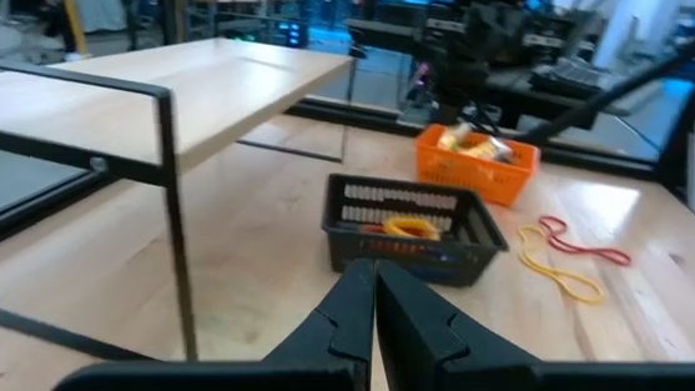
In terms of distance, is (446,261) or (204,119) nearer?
(204,119)

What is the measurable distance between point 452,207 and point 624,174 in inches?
17.20

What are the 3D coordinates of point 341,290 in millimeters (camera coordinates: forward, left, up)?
(84, 1, -20)

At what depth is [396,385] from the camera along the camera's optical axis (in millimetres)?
82

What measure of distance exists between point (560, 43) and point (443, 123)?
229mm

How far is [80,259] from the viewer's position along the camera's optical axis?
338 millimetres

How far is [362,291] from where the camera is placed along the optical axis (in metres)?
0.083

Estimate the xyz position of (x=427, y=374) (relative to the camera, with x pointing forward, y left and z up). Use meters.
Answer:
(0.064, -0.013, -0.028)

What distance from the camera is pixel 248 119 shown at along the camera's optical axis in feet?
0.861

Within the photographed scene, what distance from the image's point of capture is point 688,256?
0.467 meters

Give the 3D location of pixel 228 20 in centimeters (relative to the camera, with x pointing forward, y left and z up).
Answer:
(411.2, 121.8, 178.9)

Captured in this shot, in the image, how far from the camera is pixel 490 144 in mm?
560

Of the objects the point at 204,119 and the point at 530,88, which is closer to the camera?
the point at 204,119

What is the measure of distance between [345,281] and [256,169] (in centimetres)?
47.5

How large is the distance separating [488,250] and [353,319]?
286 millimetres

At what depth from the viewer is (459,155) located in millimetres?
515

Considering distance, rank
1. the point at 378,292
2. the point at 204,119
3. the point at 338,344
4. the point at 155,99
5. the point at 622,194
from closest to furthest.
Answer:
the point at 338,344 → the point at 378,292 → the point at 155,99 → the point at 204,119 → the point at 622,194

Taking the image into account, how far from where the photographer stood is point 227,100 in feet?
0.948

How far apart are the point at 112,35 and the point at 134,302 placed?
4.216m

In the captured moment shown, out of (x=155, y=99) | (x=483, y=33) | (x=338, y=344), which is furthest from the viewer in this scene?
(x=483, y=33)

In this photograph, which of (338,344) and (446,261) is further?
(446,261)

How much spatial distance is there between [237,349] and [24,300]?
17.0 centimetres

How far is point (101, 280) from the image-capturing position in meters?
0.320
